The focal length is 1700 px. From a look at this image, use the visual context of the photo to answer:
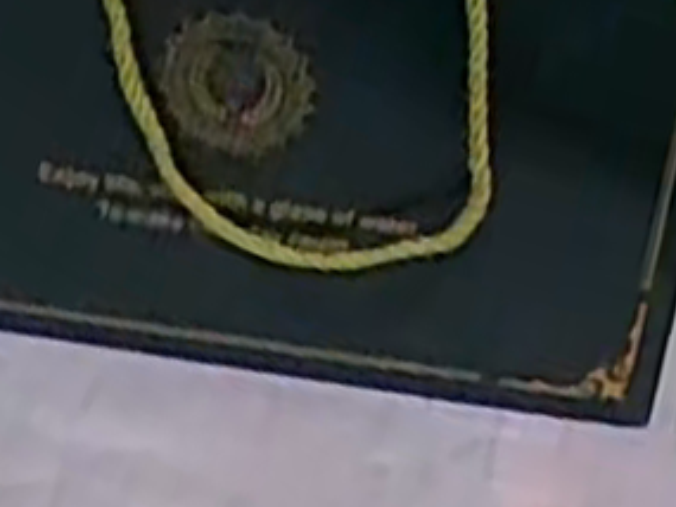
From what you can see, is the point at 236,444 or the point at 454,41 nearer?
the point at 454,41

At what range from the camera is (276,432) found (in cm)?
50.6

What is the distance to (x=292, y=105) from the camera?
1.566ft

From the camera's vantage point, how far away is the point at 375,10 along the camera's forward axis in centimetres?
44.6

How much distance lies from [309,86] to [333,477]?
11.2cm

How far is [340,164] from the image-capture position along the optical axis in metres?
0.48

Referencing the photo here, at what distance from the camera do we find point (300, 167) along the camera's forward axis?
1.599 feet

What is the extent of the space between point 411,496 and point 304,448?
35mm

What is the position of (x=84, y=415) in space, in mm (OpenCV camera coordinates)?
(-74, 48, 500)

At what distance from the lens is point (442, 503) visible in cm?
48.6

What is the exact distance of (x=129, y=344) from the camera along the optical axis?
0.53m

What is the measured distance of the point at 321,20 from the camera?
453 mm

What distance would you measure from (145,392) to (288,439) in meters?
0.05

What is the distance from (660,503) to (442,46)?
14.6 centimetres

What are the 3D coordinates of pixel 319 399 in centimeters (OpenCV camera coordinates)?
(-0.6, 4.5, 51.9)

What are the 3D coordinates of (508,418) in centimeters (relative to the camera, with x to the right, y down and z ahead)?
(5.2, 5.0, 51.5)

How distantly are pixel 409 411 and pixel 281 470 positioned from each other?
0.164 feet

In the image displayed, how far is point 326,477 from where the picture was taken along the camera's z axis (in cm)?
48.8

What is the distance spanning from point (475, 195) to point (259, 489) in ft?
0.34
